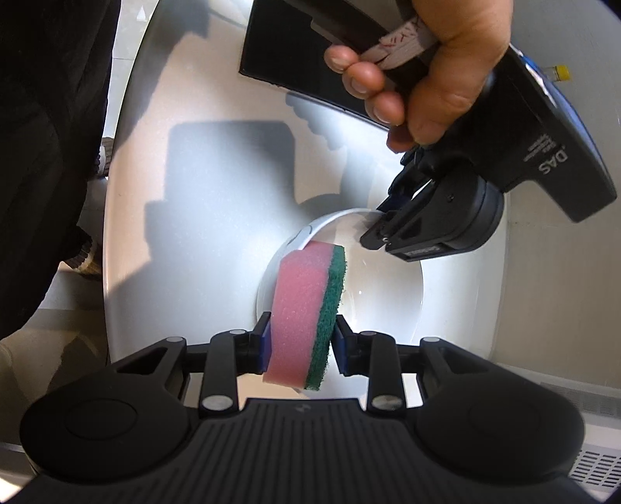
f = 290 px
> is the camera less than 0.4 m away from pixel 332,151
Reply YES or NO.
YES.
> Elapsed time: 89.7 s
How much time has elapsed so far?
The elapsed time is 89.7 s.
> Range to pixel 379,316? (in m) Round it. Number only.
0.26
> How much distance separates the camera from pixel 298,325? (in m) Round it. Number only.
0.12
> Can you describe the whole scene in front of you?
You are looking at a pale table with a white bowl on it, and a pink sponge with a green scouring side is between your black jaws. Near the top, a hand grips a second black device whose jaws are at the bowl's rim. Dark clothing is visible on the left, and shadows fall across the tabletop.
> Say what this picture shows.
Your black gripper holds a pink and green sponge at a white bowl on a white table, while a person's hand holds another black gripper device nearby.
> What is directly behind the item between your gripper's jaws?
A round white bowl is behind it, resting on the table.
> Estimate depth: the bowl at 388,295. (in m) Round it. Number only.
0.26
